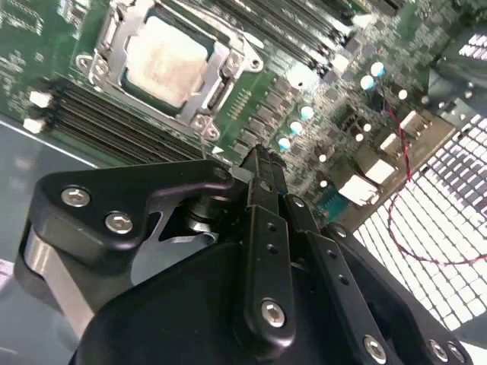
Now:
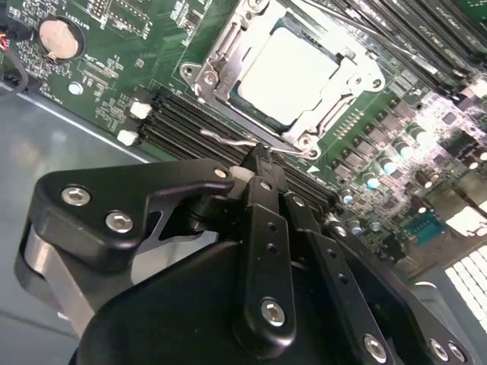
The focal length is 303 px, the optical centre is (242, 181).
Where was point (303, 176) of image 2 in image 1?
[209, 156]
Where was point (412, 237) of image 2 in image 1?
[326, 213]
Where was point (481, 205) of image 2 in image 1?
[367, 174]
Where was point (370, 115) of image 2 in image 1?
[258, 95]
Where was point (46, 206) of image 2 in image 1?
on the gripper
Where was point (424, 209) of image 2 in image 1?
[325, 183]
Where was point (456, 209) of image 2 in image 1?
[347, 179]
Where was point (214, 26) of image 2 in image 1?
[97, 19]
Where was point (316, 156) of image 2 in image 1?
[217, 136]
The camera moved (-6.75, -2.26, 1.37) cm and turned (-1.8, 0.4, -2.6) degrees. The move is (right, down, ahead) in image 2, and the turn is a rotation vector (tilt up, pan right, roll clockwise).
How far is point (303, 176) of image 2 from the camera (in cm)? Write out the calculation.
Match in image 1: (209, 156)
Lens distortion: small
Corrected for the turn = (209, 156) rotated by (1.8, -0.4, 2.6) degrees = (208, 145)
Shift in x = 208 - 303 = -95 px
Pixels from centre = 208 - 242 = -34 px
Depth = (focal length · move right - pixels from centre · move ahead) / shift = (303 · (-6.75) - (-34) · 1.37) / (-95) = (-2045.25 - (-46.58)) / (-95) = -1998.67 / (-95) = 21.0 cm
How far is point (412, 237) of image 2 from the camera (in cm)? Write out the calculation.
Match in image 1: (326, 213)
Lens distortion: small
Corrected for the turn = (326, 213) rotated by (1.8, -0.4, 2.6) degrees = (322, 207)
Shift in x = 322 - 412 = -90 px
Pixels from centre = 322 - 242 = 80 px
Depth = (focal length · move right - pixels from centre · move ahead) / shift = (303 · (-6.75) - 80 · 1.37) / (-90) = (-2045.25 - 109.6) / (-90) = -2154.85 / (-90) = 23.9 cm
